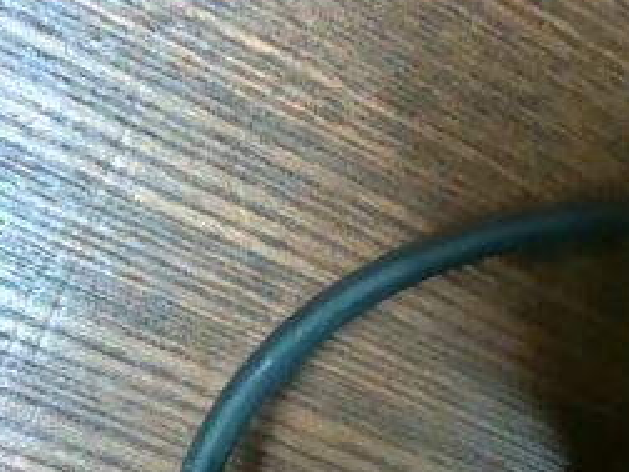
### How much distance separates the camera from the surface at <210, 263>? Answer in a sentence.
The depth at the surface at <210, 263> is 0.089 m.

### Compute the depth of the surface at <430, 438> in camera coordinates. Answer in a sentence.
The camera sees the surface at <430, 438> at a depth of 0.093 m.

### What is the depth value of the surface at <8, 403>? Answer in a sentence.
The camera sees the surface at <8, 403> at a depth of 0.097 m.

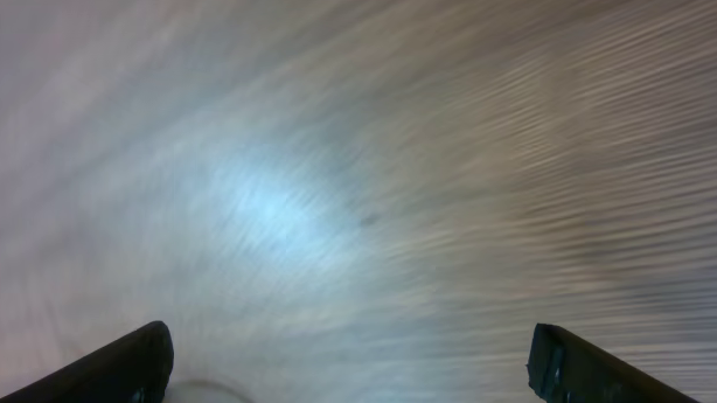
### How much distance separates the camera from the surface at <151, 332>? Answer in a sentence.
The depth at the surface at <151, 332> is 0.085 m.

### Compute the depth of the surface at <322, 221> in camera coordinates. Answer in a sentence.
The camera sees the surface at <322, 221> at a depth of 0.208 m.

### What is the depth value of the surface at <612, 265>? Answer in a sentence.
The camera sees the surface at <612, 265> at a depth of 0.151 m.

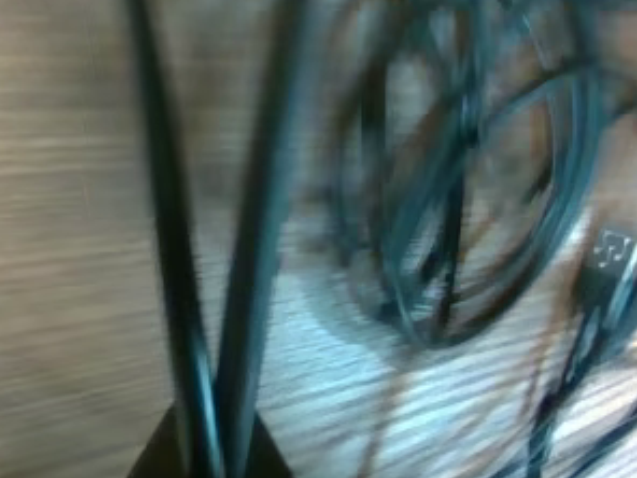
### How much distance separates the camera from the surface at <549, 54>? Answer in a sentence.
The depth at the surface at <549, 54> is 0.181 m.

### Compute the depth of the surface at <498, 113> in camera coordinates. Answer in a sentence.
The camera sees the surface at <498, 113> at a depth of 0.177 m.

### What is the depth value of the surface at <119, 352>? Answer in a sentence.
The camera sees the surface at <119, 352> at a depth of 0.134 m.

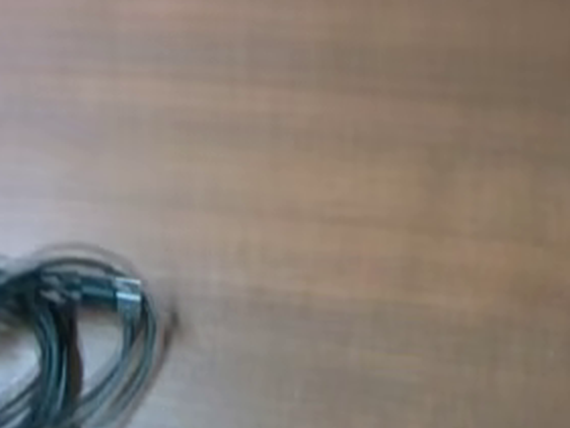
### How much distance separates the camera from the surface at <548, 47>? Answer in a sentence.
The depth at the surface at <548, 47> is 0.415 m.

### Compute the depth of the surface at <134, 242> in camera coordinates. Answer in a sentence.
The camera sees the surface at <134, 242> at a depth of 0.377 m.

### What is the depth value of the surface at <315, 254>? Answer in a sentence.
The camera sees the surface at <315, 254> at a depth of 0.350 m.

